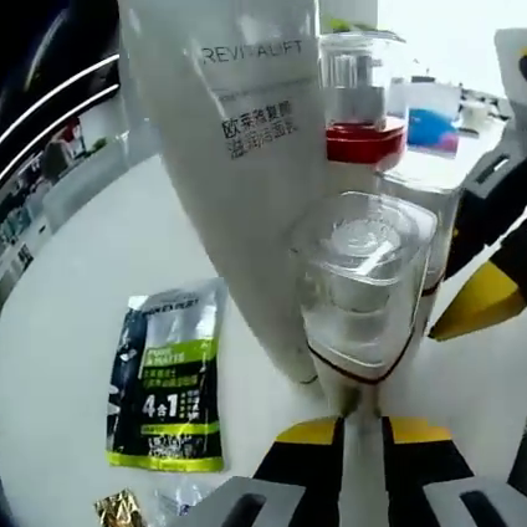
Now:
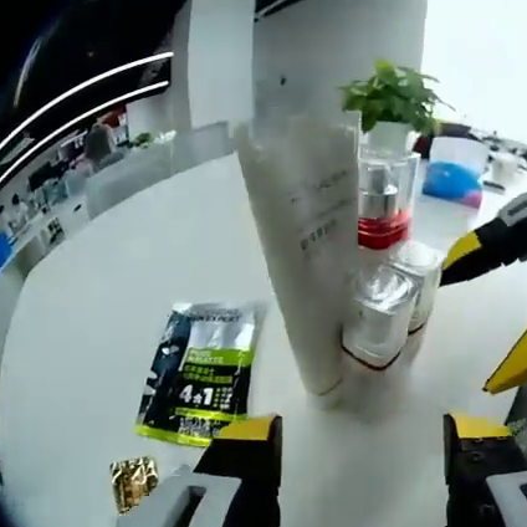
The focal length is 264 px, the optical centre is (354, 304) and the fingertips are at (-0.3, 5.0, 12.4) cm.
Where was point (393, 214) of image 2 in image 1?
[375, 115]
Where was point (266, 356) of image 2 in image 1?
[233, 341]
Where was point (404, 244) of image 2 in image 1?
[399, 159]
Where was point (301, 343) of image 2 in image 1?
[258, 312]
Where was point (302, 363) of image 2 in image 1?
[268, 340]
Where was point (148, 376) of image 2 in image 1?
[109, 391]
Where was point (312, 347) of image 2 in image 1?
[276, 313]
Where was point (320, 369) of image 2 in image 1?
[293, 344]
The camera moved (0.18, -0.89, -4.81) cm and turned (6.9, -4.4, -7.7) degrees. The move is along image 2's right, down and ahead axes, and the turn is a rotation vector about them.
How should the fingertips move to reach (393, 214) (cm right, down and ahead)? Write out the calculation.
Match in image 1: (375, 115)
Lens distortion: too large to triangulate
Estimated depth ≈ 13.2 cm
Right of the camera ≈ 2.1 cm
Down from the camera ≈ -4.7 cm
From the fingertips = (right, down, depth) − fingertips = (2.1, -4.7, 13.2) − (-0.3, 5.0, 12.4) = (2.4, -9.7, 0.8) cm
Would closing now pinch that exact spot? no
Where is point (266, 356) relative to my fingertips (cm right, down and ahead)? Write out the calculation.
Match in image 1: (233, 341)
Lens distortion: too large to triangulate
Estimated depth ≈ 22.4 cm
Right of the camera ≈ -7.9 cm
Down from the camera ≈ 4.7 cm
From the fingertips = (right, down, depth) − fingertips = (-7.9, 4.7, 22.4) − (-0.3, 5.0, 12.4) = (-7.6, -0.3, 10.0) cm
Would closing now pinch that exact spot? no
